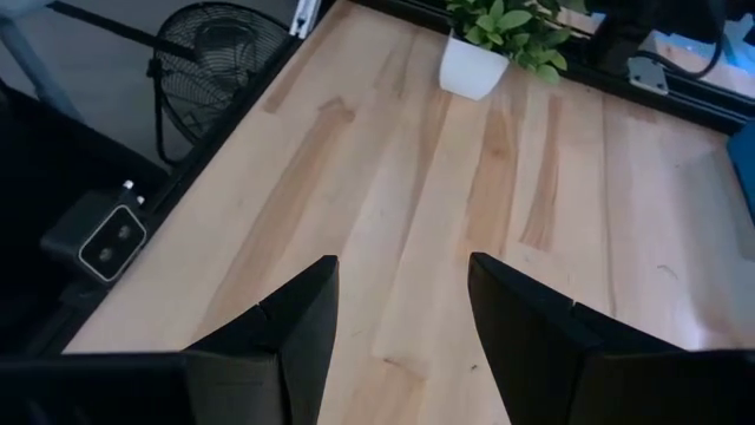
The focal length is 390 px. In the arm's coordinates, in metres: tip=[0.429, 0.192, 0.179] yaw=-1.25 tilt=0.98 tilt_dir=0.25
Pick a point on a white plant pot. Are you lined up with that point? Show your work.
White plant pot: at (473, 66)
Going straight down, the gripper lands at: (361, 396)
Gap right in the picture ≈ 0.106 m
Gap up in the picture ≈ 0.315 m
Picture right, in the arm's axes = (cos(yaw), sin(yaw)) = (cos(-1.25), sin(-1.25)) = (0.315, -0.949)
Picture up, in the arm's axes = (-sin(yaw), cos(yaw)) = (0.949, 0.315)
Move = gap right × picture right + gap up × picture up = 0.106 × (0.315, -0.949) + 0.315 × (0.949, 0.315) = (0.332, -0.001) m
New position = tip + move = (0.429, 0.192) + (0.332, -0.001) = (0.761, 0.191) m
Length of the move = √(0.332² + (-0.001)²) = 0.332 m
Lined up (within 0.02 m)? 0.332 ≥ 0.02, so no
